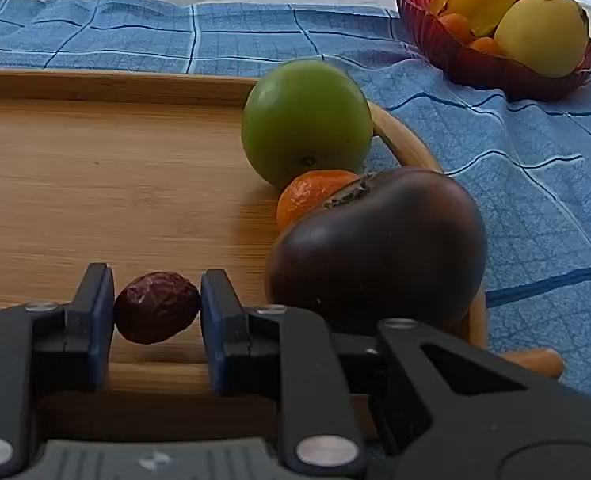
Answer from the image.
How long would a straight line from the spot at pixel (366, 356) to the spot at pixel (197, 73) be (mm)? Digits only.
375
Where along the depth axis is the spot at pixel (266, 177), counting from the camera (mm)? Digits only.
258
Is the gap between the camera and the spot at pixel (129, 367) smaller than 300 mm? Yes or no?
Yes.
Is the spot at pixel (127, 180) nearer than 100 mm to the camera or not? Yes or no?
No.
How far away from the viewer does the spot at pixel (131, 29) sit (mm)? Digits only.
511
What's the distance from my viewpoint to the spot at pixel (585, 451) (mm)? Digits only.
61
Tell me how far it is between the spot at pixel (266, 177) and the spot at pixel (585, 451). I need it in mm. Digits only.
209
